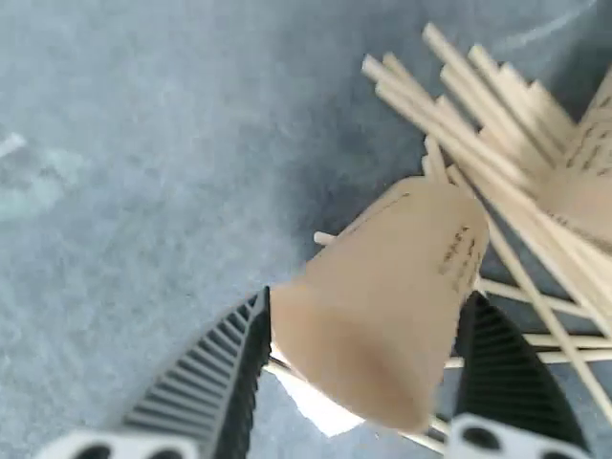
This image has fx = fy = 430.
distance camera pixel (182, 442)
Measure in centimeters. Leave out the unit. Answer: 7.6
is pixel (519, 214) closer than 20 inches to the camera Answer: yes
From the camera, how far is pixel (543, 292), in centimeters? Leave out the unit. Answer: 22.9
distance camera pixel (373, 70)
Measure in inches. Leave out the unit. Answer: 8.3
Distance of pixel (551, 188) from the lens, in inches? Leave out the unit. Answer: 7.2
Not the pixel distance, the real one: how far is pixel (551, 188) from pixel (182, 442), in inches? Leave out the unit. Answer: 6.9
